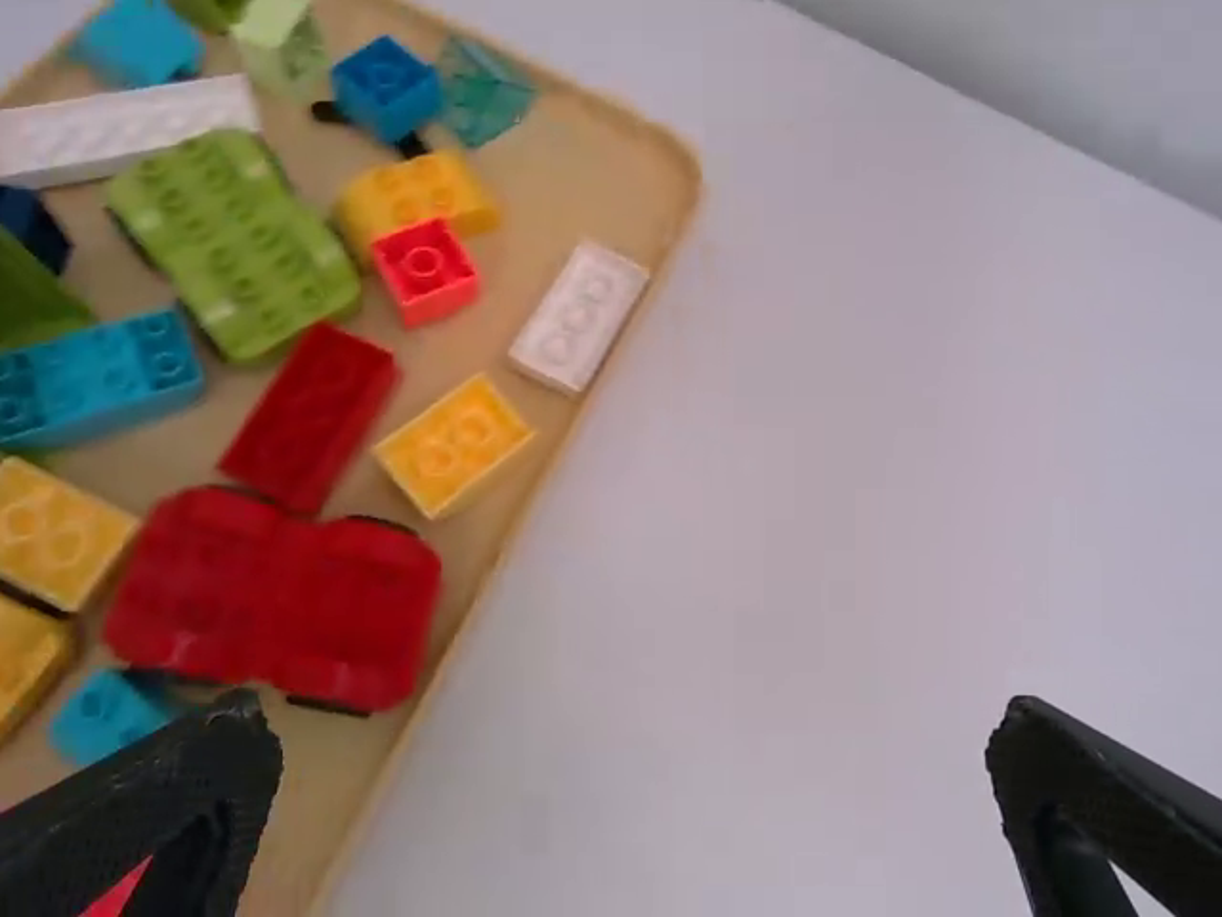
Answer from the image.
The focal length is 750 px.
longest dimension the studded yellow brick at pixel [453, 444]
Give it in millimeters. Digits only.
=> 48
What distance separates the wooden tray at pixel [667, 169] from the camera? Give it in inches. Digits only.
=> 13.6
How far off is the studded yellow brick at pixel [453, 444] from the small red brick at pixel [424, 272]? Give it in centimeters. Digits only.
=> 7.8
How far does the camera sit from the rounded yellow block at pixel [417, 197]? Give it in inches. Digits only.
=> 11.7
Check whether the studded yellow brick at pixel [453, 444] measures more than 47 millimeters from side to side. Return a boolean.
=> false
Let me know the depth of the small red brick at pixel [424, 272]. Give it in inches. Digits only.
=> 11.6
